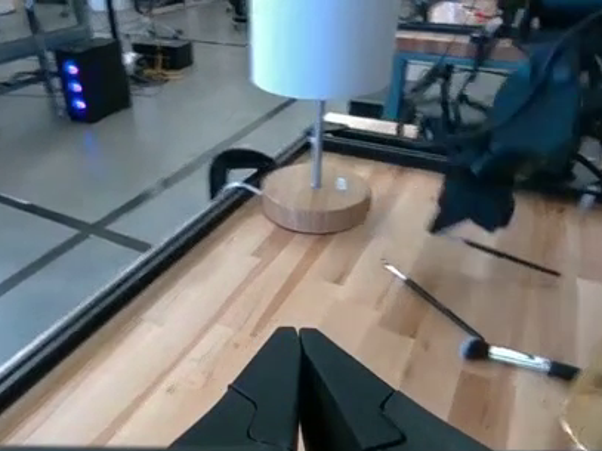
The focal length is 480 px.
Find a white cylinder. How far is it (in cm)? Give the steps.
Position in the image: (321, 39)
Opposite edges: (252, 50), (392, 50)
Apparent span = 392 - 252 = 140 px
Actual span ~ 14.7 cm
Distance = focal length * actual span / apparent span = 480 * 14.7 / 140 = 50.4 cm
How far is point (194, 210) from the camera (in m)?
2.387
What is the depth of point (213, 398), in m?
0.398
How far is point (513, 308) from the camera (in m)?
0.478
